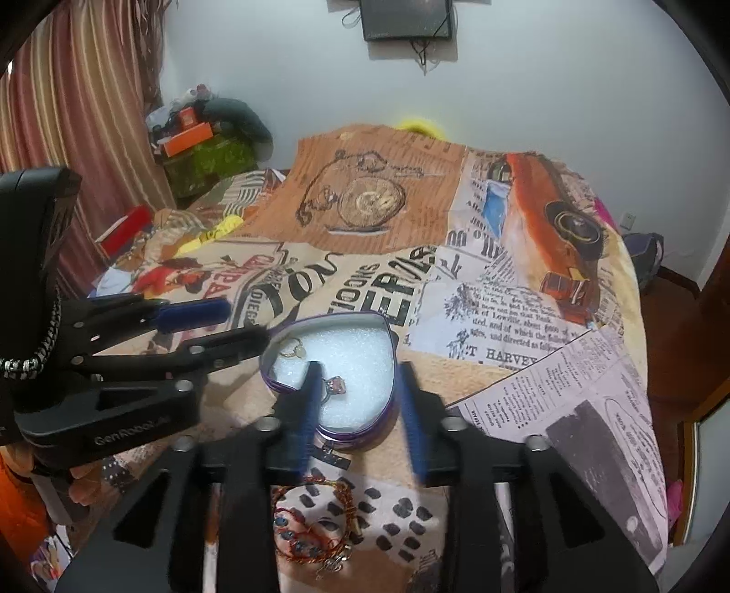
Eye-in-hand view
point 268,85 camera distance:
1.206 metres
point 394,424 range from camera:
0.186 metres
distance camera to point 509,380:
0.194 metres
